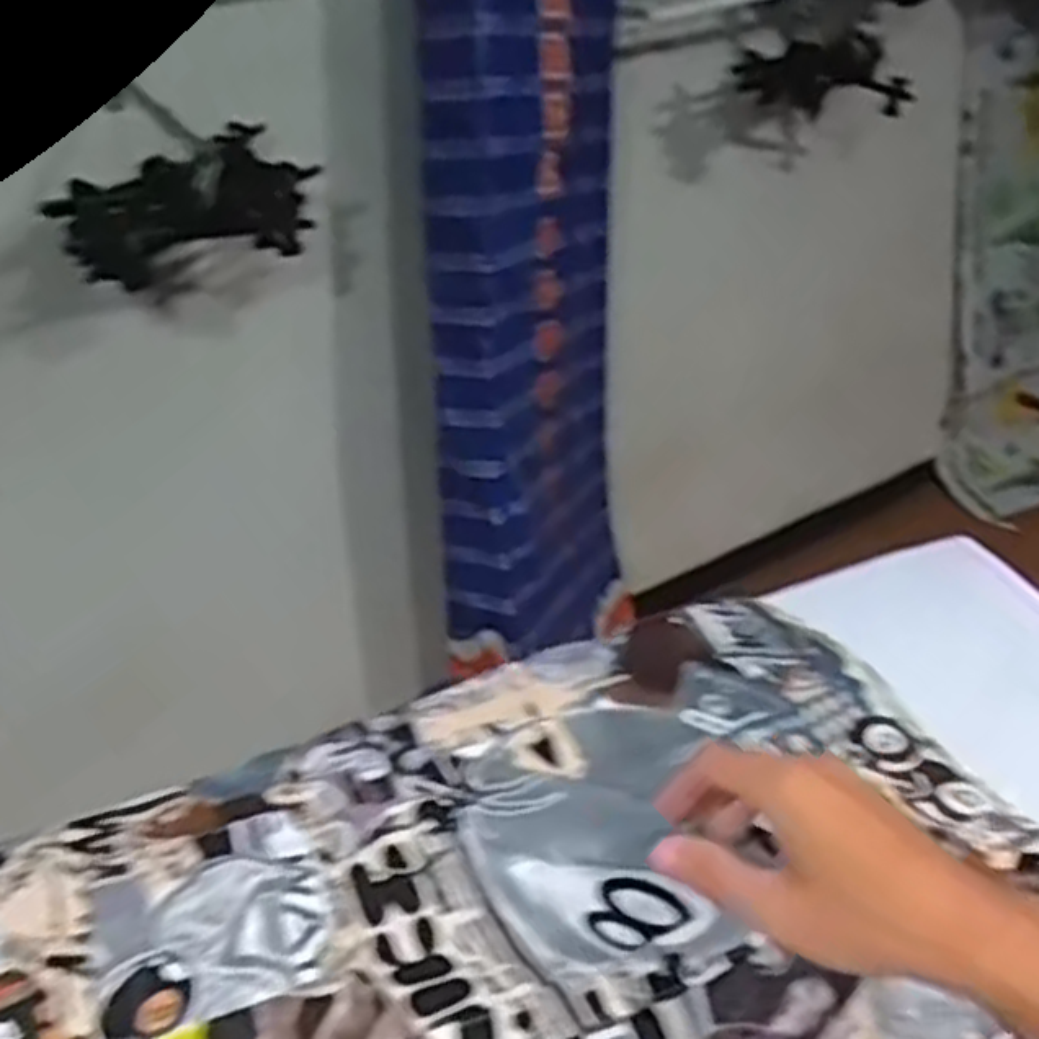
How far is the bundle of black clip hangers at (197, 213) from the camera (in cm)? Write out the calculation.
Edge pixels: (70, 257), (321, 168)
Actual span ~ 31.2 cm
Apparent span = sqrt((321 - 70)**2 + (257 - 168)**2) = 266 px
Focal length ~ 1090 px
Depth = focal length * actual span / apparent span = 1090 * 31.2 / 266 = 127.8 cm
